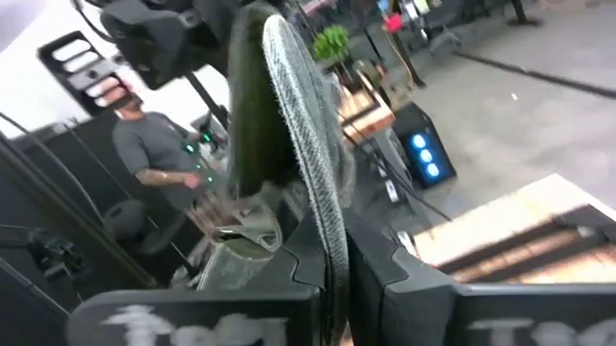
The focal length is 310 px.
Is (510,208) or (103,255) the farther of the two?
(510,208)

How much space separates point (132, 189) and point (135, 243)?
49.9cm

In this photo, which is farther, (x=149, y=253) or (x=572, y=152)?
(x=149, y=253)

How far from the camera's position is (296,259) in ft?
0.226

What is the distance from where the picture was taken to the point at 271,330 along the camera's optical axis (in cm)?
3.4

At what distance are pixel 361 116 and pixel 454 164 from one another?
3.914ft

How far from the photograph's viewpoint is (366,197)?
7.833 feet

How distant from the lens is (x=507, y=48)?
11.757 feet

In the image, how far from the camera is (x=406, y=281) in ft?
0.196

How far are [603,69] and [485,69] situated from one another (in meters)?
1.286

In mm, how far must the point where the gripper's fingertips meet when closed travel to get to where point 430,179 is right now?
2260

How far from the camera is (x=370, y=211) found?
2.236 metres

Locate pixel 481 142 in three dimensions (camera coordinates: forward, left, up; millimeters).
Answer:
(2460, -1393, 233)

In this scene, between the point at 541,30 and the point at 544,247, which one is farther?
the point at 541,30

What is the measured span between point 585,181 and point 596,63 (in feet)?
4.722

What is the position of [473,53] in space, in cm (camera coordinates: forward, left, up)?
(406.5, -219.3, 156.1)

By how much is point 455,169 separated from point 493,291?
101.47 inches

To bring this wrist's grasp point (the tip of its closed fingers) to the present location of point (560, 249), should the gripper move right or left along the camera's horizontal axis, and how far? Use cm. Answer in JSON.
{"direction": "right", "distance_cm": 40.3}

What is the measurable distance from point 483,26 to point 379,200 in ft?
13.200

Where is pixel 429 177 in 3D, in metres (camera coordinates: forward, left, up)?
(2.190, -0.869, -0.037)

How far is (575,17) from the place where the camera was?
3.271 meters

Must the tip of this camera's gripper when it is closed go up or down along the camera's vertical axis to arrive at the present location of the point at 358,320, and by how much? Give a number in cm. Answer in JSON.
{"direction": "down", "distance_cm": 1.9}

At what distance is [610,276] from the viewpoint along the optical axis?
44.6 cm

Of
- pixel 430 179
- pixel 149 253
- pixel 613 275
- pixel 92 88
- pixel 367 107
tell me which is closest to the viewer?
pixel 92 88

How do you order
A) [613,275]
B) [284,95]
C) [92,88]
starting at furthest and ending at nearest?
1. [613,275]
2. [92,88]
3. [284,95]

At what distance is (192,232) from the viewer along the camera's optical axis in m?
3.162

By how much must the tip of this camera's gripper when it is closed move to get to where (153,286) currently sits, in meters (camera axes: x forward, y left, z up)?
(0.455, 0.288, -0.191)
